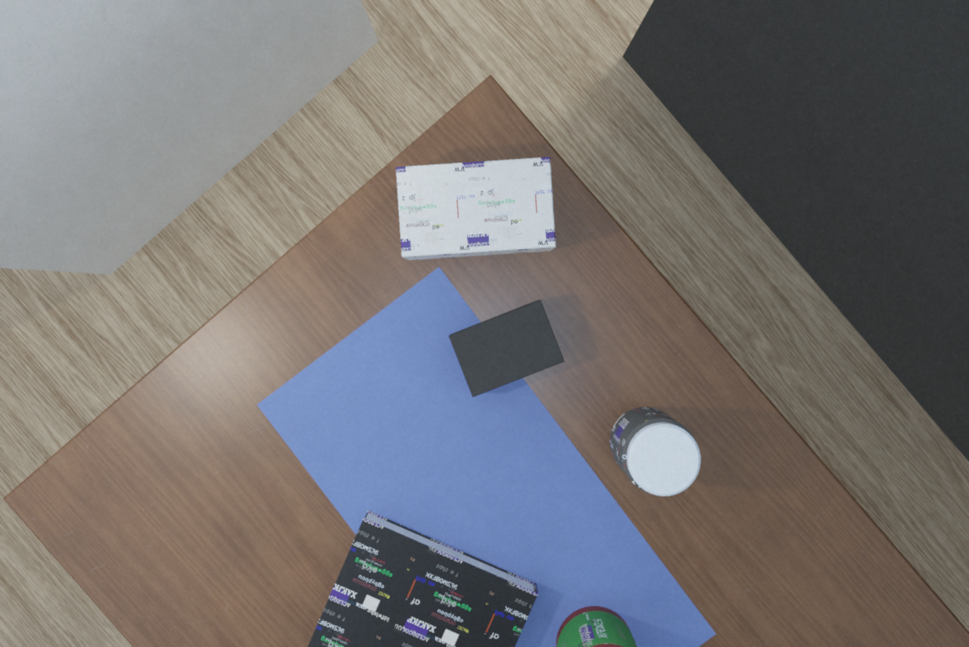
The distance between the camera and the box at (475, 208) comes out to 84 centimetres.
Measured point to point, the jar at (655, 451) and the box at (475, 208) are 24 centimetres apart.
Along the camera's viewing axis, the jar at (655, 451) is 80 centimetres out.
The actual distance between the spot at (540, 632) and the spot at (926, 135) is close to 60 centimetres.
